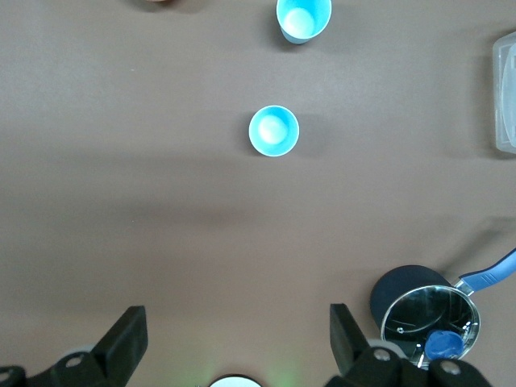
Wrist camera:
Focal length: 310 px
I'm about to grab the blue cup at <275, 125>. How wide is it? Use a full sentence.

The blue cup at <275, 125> is roughly 8.1 cm across.

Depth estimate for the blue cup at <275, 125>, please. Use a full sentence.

From the look of it, the blue cup at <275, 125> is 53.9 cm from the camera.

